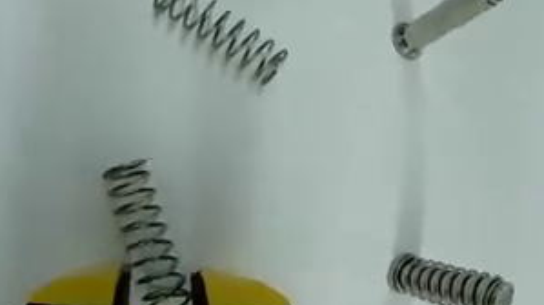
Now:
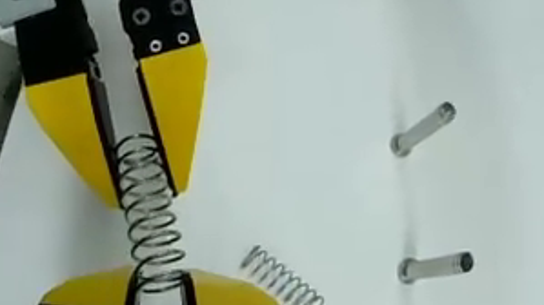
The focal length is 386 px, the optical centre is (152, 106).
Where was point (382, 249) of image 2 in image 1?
[365, 4]
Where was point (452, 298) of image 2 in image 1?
[471, 93]
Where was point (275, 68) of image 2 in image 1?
out of view
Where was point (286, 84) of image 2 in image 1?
out of view
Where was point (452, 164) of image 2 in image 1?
out of view
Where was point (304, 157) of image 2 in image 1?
out of view
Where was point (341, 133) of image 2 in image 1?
out of view
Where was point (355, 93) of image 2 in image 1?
out of view
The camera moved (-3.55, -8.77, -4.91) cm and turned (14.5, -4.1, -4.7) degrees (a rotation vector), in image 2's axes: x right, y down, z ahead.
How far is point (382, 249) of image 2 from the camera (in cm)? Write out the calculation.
Same point in image 1: (365, 4)
Lens distortion: too large to triangulate
Depth by eye ≈ 19.5 cm
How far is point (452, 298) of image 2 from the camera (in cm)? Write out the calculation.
Same point in image 1: (471, 93)
Lens distortion: too large to triangulate
Depth by eye ≈ 17.5 cm
